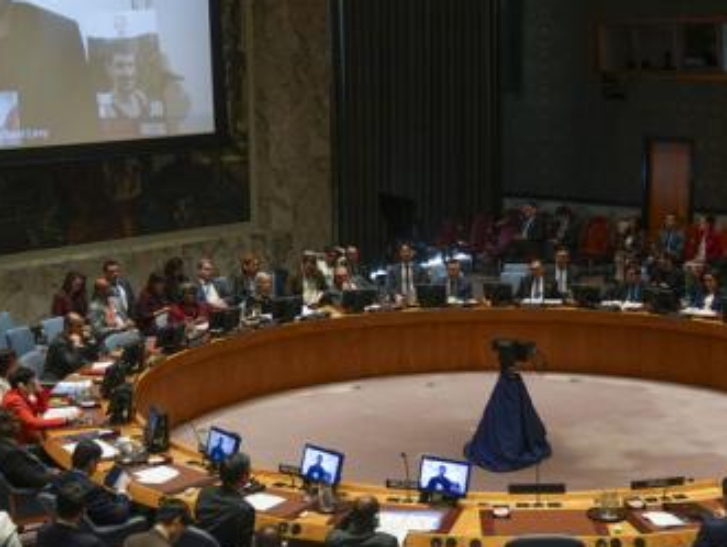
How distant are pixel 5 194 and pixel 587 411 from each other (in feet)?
23.0

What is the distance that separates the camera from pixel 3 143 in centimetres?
1577

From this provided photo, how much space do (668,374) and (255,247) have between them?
6.56 meters

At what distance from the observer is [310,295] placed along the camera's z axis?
1534 cm

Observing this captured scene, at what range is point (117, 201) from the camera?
17598 mm

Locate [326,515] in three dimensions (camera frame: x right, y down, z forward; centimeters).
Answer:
(-22, 144, 858)

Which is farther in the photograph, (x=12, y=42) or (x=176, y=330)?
(x=12, y=42)

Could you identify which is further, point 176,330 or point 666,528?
point 176,330

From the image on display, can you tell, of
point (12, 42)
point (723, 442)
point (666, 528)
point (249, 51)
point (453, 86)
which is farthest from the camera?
point (453, 86)

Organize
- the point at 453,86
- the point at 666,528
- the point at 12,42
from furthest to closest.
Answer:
the point at 453,86, the point at 12,42, the point at 666,528

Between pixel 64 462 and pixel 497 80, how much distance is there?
47.5ft

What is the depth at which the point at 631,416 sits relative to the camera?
44.3ft

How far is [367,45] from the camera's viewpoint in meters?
21.0

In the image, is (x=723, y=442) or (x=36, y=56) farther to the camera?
(x=36, y=56)

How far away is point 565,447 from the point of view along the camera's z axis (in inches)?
493

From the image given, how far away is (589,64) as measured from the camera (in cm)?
2218

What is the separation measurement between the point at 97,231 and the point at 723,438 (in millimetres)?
8187

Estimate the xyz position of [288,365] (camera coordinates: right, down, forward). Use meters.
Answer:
(-0.75, 0.93, 14.56)

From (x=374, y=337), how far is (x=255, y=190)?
4.77 m

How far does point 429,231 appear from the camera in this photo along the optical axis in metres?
22.3

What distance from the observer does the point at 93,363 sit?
1274cm

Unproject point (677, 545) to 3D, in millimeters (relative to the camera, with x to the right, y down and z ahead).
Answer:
(1782, 1546, 8086)

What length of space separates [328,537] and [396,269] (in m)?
7.93
